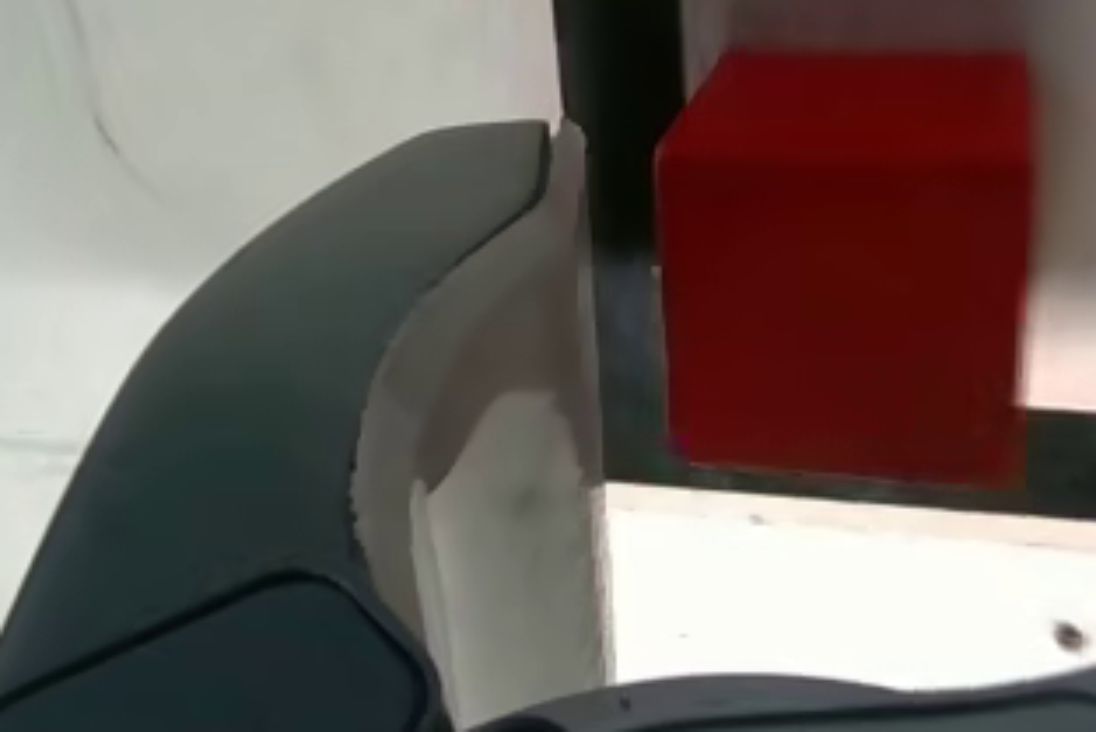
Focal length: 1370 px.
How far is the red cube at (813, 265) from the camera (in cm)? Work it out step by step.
Actual size ≈ 3.8 cm
Endpoints: (662, 263), (1026, 268)
Apparent size = √((1026 - 662)² + (268 - 263)²) = 364 px
Distance = focal length × actual size / apparent size = 1370 × 3.8 / 364 = 14.3 cm
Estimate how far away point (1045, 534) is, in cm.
20.2
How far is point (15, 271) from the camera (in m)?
0.238
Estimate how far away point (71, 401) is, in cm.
24.7
